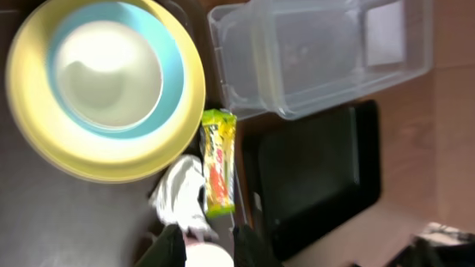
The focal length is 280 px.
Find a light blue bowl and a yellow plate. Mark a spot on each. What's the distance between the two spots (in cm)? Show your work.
Light blue bowl: pixel (121, 13), depth: about 26.8 cm
Yellow plate: pixel (100, 159), depth: about 28.2 cm
Offset across the image: about 14.4 cm
Depth offset = 28.2 - 26.8 = 1.4 cm
Total distance = sqrt(offset across the image^2 + depth offset^2) = sqrt(14.4^2 + 1.4^2) = 14.5 cm
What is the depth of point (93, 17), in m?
0.260
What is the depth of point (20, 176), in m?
0.253
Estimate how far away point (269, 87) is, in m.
0.272
